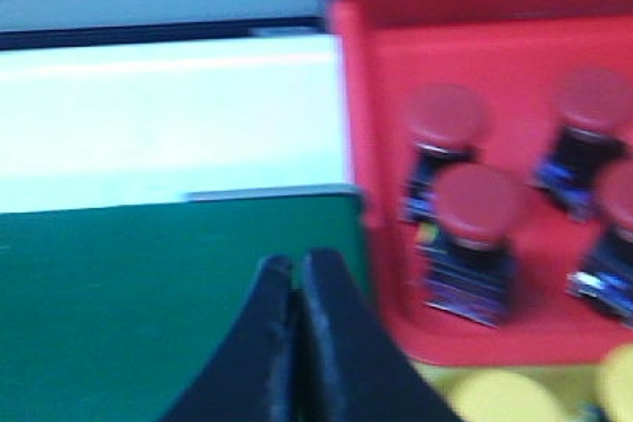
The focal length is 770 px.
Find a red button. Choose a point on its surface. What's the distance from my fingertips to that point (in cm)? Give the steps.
Where the fingertips would meet: pixel (314, 315), depth ≈ 11.7 cm
Red button: pixel (447, 114), depth ≈ 34.8 cm
Forward = object depth - fingertip depth = 34.8 - 11.7 = 23.1 cm
Right of the fingertips ≈ 6.6 cm
Down from the fingertips ≈ -2.7 cm
Total distance = √(forward² + right² + down²) = √(23.1² + 6.6² + (-2.7)²) = 24.2 cm
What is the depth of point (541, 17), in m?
0.492
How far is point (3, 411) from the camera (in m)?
0.280
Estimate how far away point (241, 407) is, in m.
0.074
